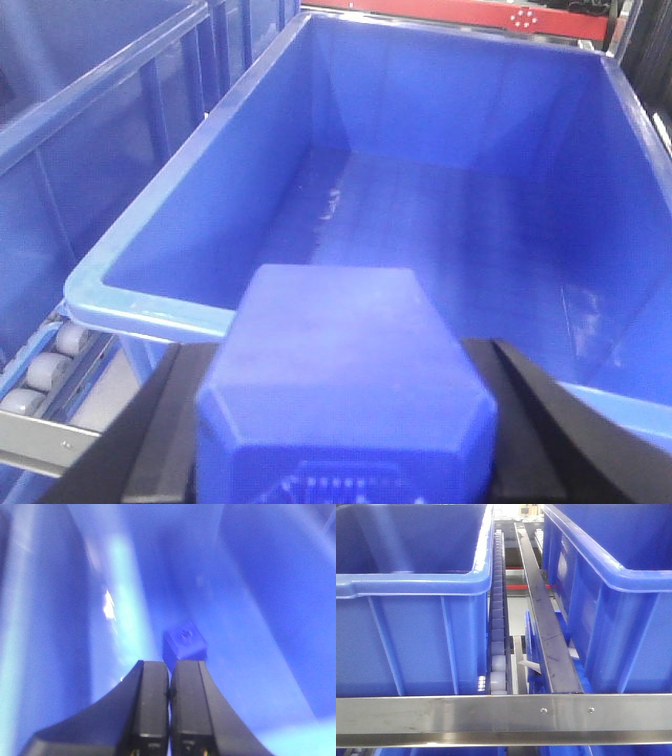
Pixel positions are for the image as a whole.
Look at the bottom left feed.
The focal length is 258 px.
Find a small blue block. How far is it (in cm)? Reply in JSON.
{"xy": [184, 641], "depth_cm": 32.6}
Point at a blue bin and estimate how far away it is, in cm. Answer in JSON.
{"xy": [263, 583], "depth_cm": 43.2}
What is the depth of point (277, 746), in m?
0.20
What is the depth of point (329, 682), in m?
0.32
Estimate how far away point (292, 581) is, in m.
0.36
